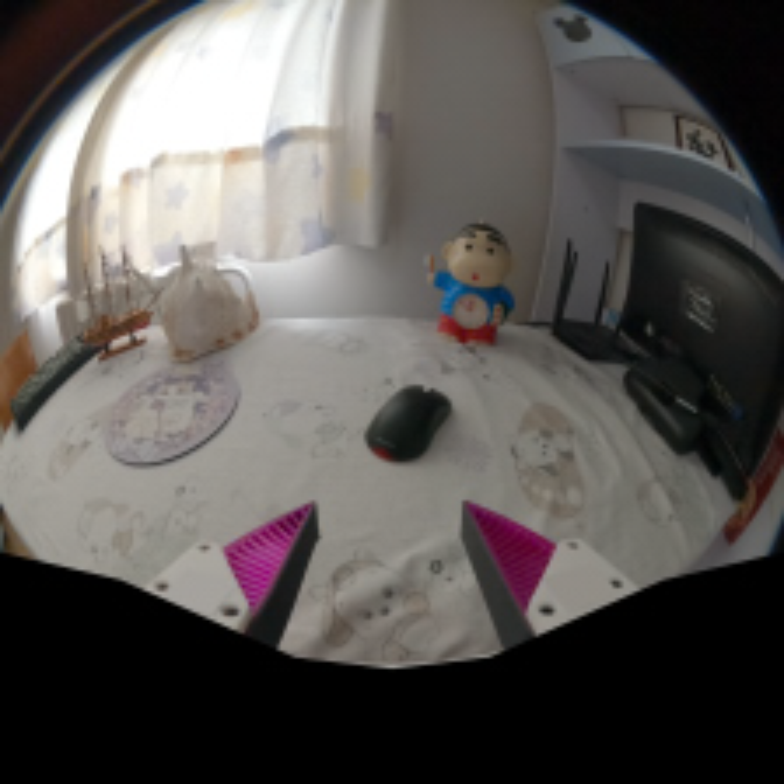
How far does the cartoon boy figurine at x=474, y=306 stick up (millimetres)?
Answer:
202 millimeters.
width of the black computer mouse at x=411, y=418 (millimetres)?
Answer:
61 millimeters.
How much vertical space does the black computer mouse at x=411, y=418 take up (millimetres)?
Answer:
27 millimeters.
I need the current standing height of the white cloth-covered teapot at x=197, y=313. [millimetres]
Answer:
137 millimeters.
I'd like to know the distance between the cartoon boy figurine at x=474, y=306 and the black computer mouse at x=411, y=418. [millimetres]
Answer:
278 millimeters.
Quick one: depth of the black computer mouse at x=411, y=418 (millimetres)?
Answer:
327 millimeters.
